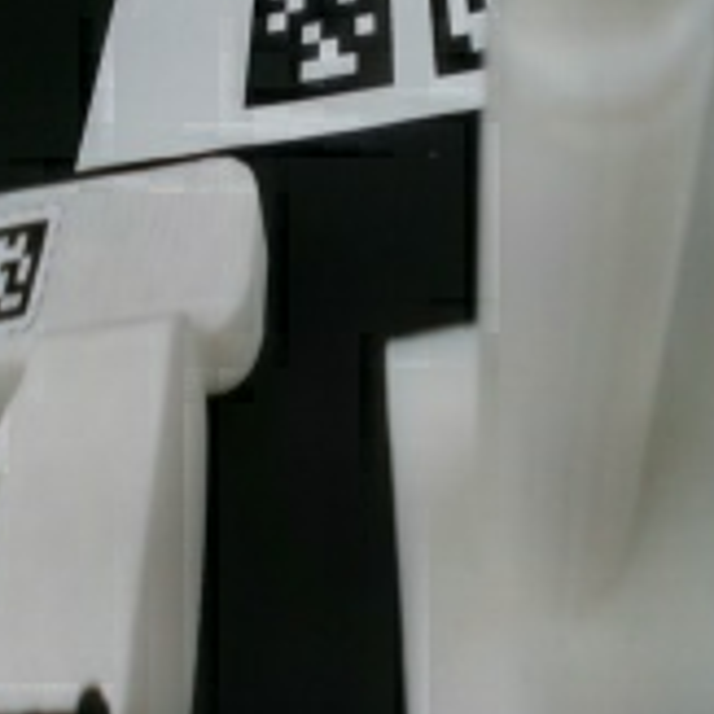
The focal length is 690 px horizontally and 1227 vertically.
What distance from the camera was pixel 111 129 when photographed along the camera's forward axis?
0.740 ft

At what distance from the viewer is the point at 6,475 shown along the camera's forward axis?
13.1cm

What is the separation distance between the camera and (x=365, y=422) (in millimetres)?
166

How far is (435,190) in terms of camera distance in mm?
197

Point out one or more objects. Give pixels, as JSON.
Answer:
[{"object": "thick rounded post", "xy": [615, 396]}]

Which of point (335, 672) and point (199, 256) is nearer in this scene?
point (335, 672)

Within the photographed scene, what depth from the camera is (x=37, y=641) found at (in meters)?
0.116

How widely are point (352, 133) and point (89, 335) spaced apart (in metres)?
0.093

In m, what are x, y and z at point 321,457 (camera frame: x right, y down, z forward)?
(-0.008, 0.013, 0.163)

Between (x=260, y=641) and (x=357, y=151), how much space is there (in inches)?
3.74

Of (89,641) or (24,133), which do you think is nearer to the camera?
(89,641)

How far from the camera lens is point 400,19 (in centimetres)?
23.3

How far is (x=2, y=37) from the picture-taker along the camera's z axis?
0.845 ft

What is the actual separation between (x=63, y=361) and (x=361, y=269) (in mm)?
77

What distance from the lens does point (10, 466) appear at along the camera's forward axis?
5.20 inches

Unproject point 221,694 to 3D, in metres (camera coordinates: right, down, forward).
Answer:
(-0.028, 0.039, 0.141)

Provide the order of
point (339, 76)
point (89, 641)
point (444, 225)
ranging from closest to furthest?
point (89, 641) → point (444, 225) → point (339, 76)

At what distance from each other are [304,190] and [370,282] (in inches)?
1.21
